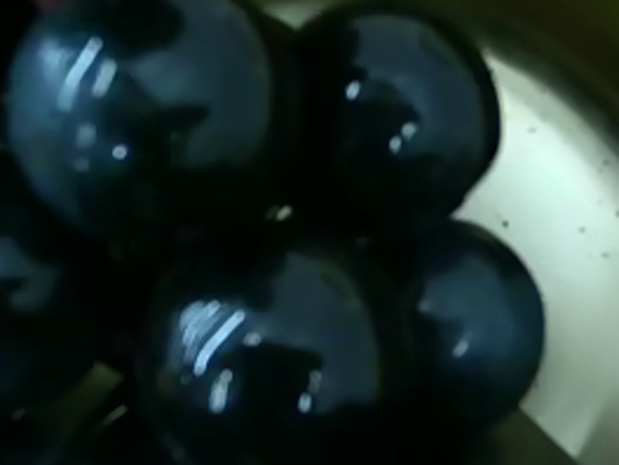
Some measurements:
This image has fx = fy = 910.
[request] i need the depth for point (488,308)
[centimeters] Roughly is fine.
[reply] 9 centimetres, roughly.
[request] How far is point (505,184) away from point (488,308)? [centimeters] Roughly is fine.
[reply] ~4 centimetres
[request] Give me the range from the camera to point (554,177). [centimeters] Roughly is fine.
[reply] It's about 13 centimetres away.
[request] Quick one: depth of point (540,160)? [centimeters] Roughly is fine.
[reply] Estimated at 13 centimetres.
